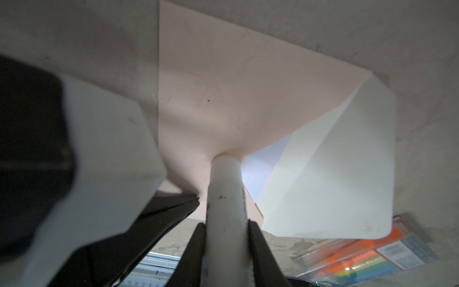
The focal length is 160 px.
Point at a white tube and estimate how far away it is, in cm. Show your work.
Pixel: (223, 193)
Opposite edges: (205, 220), (248, 220)
Span in pixels = 248 - 205 = 43 px
Real span ≈ 2.3 cm
Depth = focal length × real span / span in pixels = 160 × 2.3 / 43 = 8.6 cm
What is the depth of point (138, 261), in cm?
9.7
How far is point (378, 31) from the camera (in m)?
0.08
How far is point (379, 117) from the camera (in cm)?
10.2
